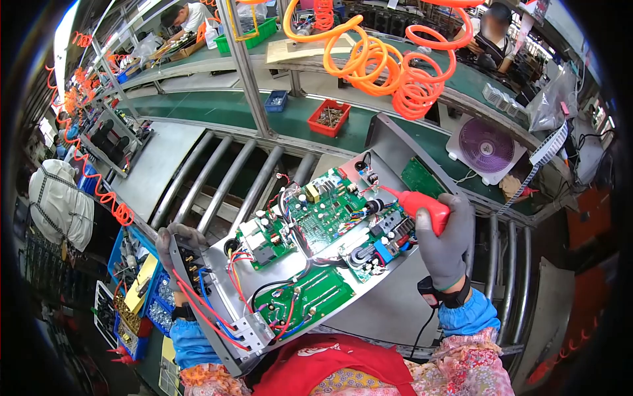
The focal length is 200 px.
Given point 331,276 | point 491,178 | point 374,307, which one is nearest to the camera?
point 331,276

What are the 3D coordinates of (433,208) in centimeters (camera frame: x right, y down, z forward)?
(16.7, 2.1, 25.9)

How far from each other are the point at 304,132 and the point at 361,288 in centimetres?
72.3

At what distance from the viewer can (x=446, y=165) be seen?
2.613ft

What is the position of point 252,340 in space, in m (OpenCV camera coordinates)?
(-0.092, 0.204, 0.217)

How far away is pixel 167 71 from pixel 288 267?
3.519ft

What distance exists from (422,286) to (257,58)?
0.766m

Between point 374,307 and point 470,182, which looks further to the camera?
point 470,182

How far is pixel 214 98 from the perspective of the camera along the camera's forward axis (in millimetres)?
1116

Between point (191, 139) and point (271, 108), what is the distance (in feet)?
1.574

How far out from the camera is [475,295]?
246 mm

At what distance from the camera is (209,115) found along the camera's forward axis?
3.377 feet

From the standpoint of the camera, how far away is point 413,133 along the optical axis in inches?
34.72

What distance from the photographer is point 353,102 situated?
3.164ft

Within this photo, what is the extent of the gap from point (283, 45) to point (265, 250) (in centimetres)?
64.3

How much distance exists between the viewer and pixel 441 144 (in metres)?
0.823

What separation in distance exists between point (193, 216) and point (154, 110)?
41.09 inches

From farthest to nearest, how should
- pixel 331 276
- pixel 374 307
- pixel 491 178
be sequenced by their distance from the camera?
pixel 491 178, pixel 374 307, pixel 331 276

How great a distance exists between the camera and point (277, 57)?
1.643ft

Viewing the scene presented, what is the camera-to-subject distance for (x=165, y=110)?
1145 mm

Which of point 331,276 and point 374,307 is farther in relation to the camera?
point 374,307

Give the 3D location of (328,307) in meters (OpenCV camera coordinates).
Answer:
(0.019, 0.210, 0.331)

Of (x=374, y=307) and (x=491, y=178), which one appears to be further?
(x=491, y=178)
